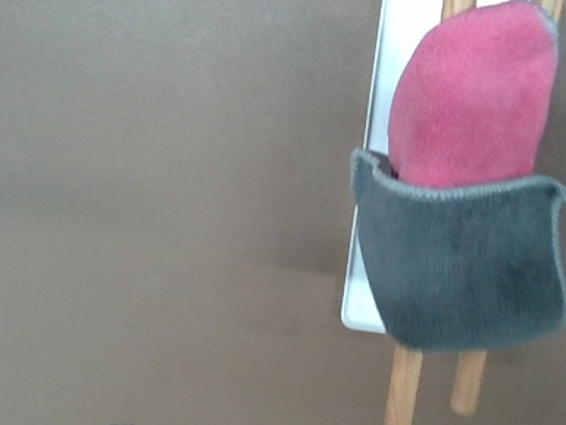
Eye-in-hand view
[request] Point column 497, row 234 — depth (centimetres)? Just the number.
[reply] 25.8
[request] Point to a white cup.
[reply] not visible
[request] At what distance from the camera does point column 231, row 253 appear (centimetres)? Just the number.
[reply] 42.6
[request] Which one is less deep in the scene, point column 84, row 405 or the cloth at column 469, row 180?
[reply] cloth at column 469, row 180
